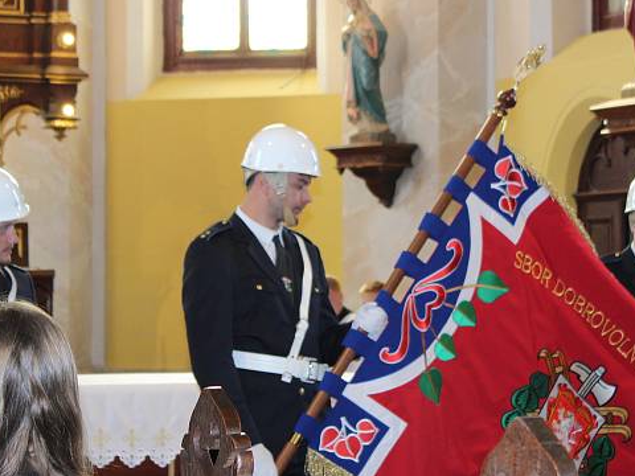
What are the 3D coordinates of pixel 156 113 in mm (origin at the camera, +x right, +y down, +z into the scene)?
(-1554, -1208, 15326)

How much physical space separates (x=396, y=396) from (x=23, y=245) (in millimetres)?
8209

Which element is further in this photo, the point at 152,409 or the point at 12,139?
the point at 12,139

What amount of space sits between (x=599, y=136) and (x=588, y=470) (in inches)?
269

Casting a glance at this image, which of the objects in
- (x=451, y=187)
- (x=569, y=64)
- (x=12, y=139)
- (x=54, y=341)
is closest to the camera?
(x=54, y=341)

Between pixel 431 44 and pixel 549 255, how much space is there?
7.92m

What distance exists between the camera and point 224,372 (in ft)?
16.5

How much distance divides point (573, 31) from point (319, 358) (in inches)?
302

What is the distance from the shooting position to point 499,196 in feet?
18.7

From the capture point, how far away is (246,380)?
17.2 ft

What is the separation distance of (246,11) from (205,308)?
11.0m

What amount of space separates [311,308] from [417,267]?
0.41 metres

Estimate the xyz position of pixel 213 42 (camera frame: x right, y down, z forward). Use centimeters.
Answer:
(-104, -195, 1583)

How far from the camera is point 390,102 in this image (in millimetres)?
13823

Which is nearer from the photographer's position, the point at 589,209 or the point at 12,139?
the point at 589,209

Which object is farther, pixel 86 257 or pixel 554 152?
pixel 86 257

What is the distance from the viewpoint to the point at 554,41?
41.0 feet

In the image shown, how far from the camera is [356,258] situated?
14.2m

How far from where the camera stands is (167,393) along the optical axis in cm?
817

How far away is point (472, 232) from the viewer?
5.70 m

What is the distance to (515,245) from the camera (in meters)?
5.69

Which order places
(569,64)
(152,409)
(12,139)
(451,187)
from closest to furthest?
(451,187) < (152,409) < (569,64) < (12,139)

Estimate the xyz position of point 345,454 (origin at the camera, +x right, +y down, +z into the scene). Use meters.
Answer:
(0.10, 0.73, 5.35)
